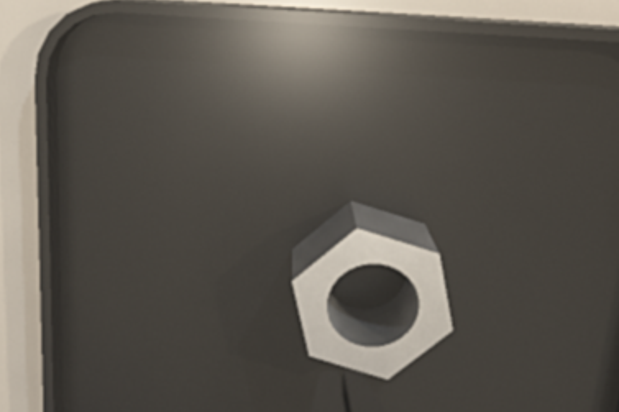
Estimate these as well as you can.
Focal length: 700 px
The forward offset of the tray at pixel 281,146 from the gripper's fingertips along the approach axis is 10.3 cm.
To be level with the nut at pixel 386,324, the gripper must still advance 9.0 cm.
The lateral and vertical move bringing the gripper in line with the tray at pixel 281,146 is 0.7 cm left and 0.3 cm up.
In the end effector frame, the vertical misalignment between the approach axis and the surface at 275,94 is 1.8 cm up.
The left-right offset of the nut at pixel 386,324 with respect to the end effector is 2.3 cm right.
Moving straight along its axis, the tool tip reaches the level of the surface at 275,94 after 10.3 cm.
